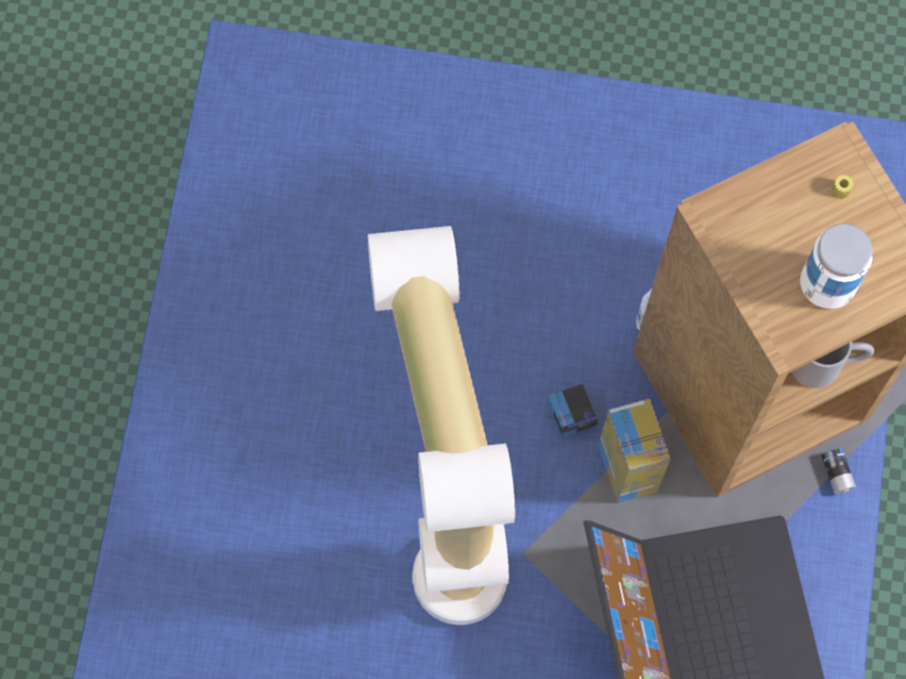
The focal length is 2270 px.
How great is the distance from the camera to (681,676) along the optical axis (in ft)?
10.661

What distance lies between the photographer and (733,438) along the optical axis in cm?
313.3

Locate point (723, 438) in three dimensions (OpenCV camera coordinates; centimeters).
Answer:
(37.8, 13.9, 318.3)

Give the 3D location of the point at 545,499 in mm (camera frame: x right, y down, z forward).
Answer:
(137, 235, 3346)

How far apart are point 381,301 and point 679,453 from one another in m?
0.584

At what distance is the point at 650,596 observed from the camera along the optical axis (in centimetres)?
327.4

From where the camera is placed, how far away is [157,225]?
4329 mm

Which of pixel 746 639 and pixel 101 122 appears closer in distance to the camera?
pixel 746 639

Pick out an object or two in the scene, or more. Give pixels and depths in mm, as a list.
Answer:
- battery (838,471): 3337 mm
- gear (845,184): 2905 mm

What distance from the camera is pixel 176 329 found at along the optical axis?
3420 millimetres

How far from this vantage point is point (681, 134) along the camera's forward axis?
3550 millimetres

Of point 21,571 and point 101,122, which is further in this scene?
point 101,122

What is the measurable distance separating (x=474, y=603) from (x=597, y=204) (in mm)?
667

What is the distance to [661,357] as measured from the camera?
329.4cm

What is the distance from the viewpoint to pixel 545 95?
3566 mm

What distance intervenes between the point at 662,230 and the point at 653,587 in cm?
56.4

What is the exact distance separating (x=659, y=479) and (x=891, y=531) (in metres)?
1.025
